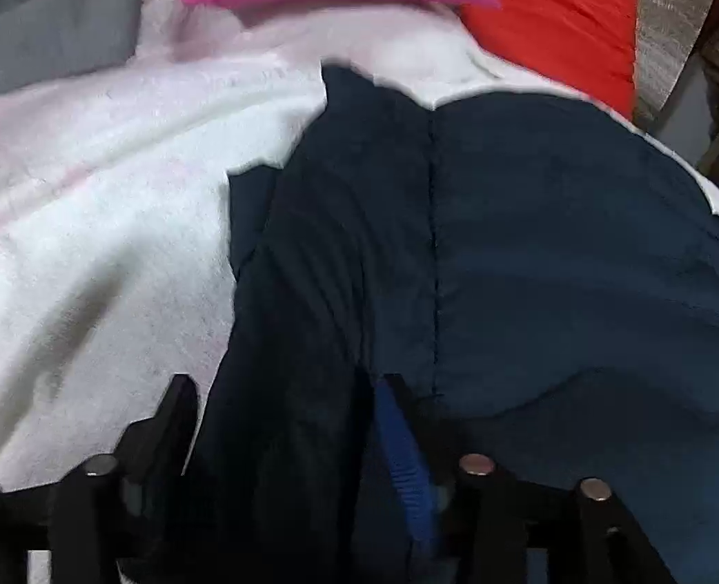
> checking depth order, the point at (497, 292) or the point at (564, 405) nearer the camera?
The point at (564, 405)
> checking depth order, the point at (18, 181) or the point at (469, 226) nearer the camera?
The point at (469, 226)
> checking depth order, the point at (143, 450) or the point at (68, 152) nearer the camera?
The point at (143, 450)
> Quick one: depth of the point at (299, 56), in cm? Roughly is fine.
43 centimeters
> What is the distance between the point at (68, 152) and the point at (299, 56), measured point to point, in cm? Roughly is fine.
29 centimeters
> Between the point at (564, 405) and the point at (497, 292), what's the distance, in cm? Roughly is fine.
5 centimeters
